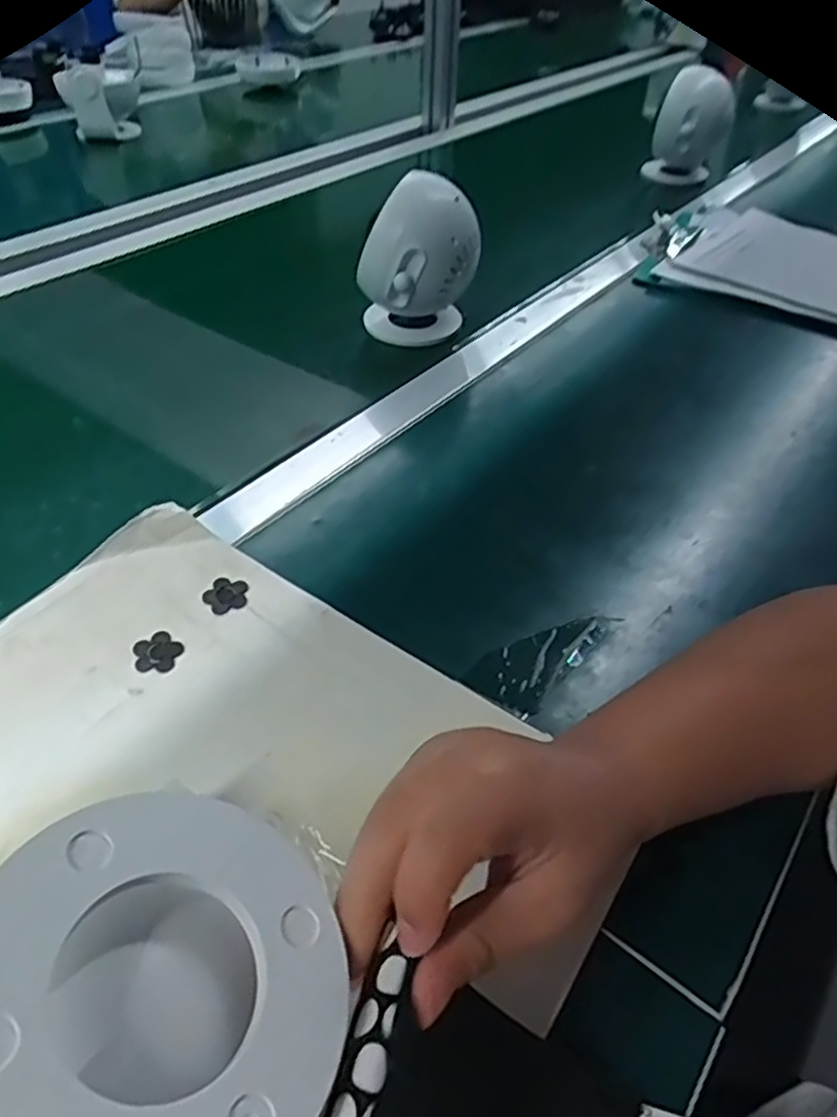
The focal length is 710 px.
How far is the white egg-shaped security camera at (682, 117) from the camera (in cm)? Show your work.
Endpoints: (710, 66), (671, 186)
Actual span ≈ 18.1 cm
Span in pixels = √((710 − 671)² + (186 − 66)²) = 126 px
Distance from the camera = focal length × actual span ÷ span in pixels = 710 × 18.1 ÷ 126 = 102.0 cm
